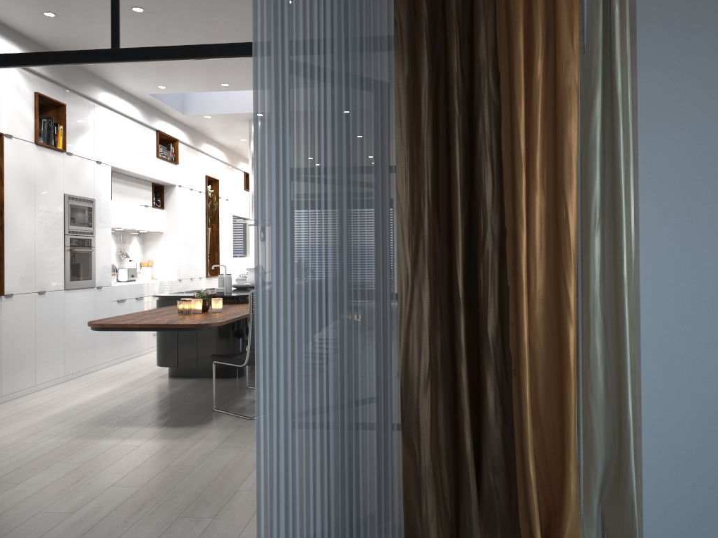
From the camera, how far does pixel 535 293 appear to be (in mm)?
2142

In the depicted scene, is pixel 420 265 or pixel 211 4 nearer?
pixel 420 265

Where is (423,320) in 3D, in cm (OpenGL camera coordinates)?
(22, -17, -209)

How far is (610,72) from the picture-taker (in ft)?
7.01

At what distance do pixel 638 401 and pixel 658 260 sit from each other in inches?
20.0

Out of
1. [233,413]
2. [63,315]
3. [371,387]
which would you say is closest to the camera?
[371,387]

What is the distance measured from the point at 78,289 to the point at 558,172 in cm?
597

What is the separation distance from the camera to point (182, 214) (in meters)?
9.63

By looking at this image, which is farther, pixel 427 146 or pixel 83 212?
pixel 83 212

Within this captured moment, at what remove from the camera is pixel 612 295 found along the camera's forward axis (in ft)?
7.00

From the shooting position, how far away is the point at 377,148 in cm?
227

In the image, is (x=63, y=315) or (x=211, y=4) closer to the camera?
(x=211, y=4)

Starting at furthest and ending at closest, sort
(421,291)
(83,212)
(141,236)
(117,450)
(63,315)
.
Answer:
(141,236), (83,212), (63,315), (117,450), (421,291)

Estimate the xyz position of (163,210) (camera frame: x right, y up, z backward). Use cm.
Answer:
(-296, 89, -947)

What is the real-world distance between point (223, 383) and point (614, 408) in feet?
15.8

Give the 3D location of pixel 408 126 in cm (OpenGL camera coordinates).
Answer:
(17, 49, -212)

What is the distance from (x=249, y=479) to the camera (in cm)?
359

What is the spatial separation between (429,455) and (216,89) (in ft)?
21.4

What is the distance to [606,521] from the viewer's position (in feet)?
7.09

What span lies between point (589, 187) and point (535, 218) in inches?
8.4

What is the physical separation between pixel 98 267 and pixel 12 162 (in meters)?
1.80

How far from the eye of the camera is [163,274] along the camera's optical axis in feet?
31.1

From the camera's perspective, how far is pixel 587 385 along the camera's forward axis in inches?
84.7
